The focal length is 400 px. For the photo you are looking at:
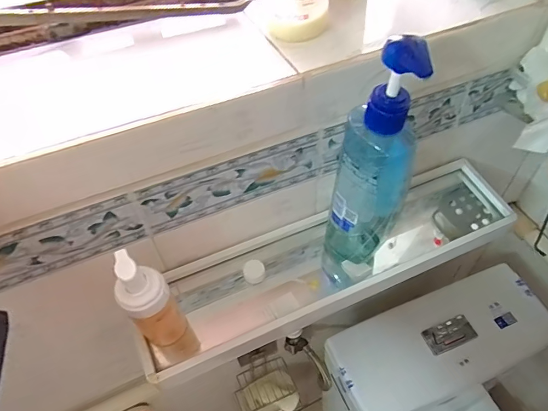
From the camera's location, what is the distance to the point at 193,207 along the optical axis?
1.428 feet

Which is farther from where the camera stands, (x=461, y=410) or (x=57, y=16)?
(x=461, y=410)

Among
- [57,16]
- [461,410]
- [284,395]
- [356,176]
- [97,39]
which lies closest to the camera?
[356,176]

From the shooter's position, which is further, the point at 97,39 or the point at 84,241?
the point at 97,39

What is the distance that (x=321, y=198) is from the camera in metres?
0.52

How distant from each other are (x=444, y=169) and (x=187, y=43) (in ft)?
1.31

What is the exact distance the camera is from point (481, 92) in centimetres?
51.1

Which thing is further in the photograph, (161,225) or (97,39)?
(97,39)

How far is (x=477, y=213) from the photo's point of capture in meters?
0.67

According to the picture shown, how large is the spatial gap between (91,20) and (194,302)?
0.37m

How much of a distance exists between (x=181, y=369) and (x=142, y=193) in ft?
0.61

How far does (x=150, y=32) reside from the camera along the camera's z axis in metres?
0.53

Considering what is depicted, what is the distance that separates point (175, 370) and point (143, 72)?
1.039 ft

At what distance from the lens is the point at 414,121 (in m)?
0.49

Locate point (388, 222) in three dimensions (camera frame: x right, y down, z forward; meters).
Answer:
(0.129, 0.021, 0.445)

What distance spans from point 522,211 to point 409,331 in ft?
1.25

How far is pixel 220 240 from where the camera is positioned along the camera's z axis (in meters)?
0.51

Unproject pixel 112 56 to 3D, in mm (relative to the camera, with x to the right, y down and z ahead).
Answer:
(-174, -158, 473)

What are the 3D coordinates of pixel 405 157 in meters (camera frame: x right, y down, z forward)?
(0.126, -0.044, 0.382)

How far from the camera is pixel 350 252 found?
0.49 meters

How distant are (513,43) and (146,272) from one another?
493mm

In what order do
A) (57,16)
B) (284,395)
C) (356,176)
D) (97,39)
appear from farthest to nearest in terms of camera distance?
(284,395) → (97,39) → (57,16) → (356,176)

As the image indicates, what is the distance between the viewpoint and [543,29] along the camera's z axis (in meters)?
0.47
